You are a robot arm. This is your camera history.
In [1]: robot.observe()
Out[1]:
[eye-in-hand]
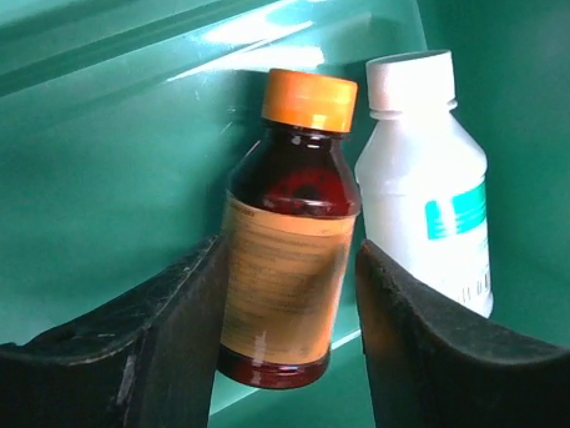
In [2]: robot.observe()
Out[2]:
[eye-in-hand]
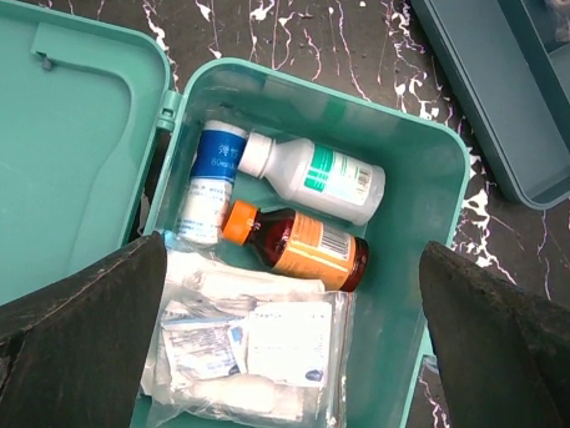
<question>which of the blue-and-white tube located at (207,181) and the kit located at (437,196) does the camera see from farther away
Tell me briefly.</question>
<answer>That would be the blue-and-white tube.</answer>
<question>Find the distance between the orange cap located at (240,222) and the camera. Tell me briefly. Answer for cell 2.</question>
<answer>Roughly 33.0 cm from the viewpoint.</answer>
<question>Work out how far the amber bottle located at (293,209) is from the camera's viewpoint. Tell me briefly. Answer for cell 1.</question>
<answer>That's 13.8 cm.</answer>
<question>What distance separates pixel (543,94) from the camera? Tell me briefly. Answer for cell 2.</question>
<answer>The camera is 40.1 cm from pixel (543,94).</answer>
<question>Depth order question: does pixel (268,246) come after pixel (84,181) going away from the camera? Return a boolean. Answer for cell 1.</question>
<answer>false</answer>
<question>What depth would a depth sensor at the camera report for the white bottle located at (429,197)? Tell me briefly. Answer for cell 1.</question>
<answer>I'd say 15.6 cm.</answer>
